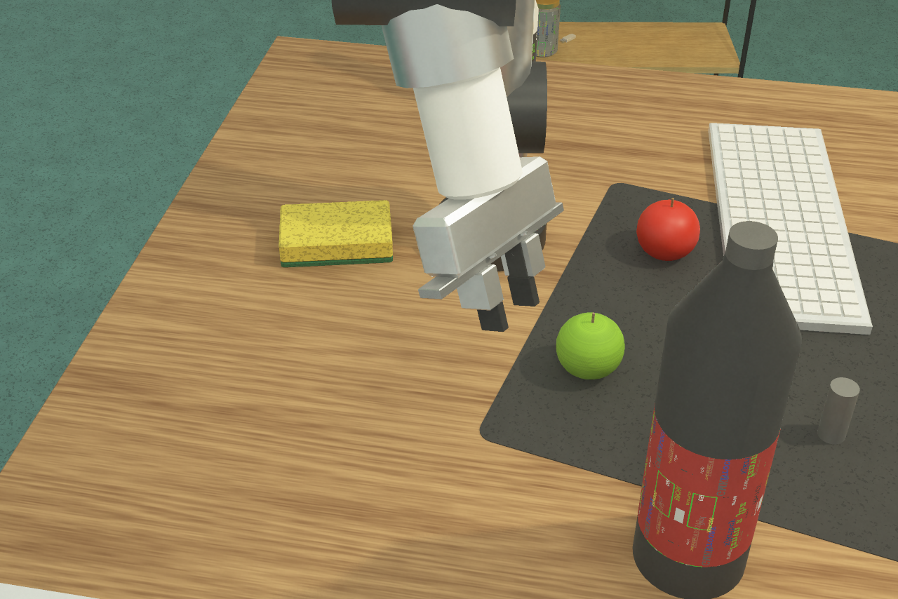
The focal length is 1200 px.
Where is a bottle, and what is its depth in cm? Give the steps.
Position in the image: (716, 421)
Edges: (655, 400), (782, 420)
Size in the image = sqrt((782 - 655)**2 + (420 - 400)**2) = 129 px
Physical size ~ 8.5 cm
Depth = focal length * physical size / size in the image = 1200 * 8.5 / 129 = 79.1 cm
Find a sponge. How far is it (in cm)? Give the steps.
Position in the image: (335, 233)
Edges: (279, 236), (391, 231)
Size in the image = sqrt((391 - 279)**2 + (236 - 231)**2) = 112 px
Physical size ~ 11.3 cm
Depth = focal length * physical size / size in the image = 1200 * 11.3 / 112 = 121.1 cm
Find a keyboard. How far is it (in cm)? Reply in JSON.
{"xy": [801, 216], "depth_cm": 127.3}
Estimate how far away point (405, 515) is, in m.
0.97
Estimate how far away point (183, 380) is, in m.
1.10
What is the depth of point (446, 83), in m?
0.64
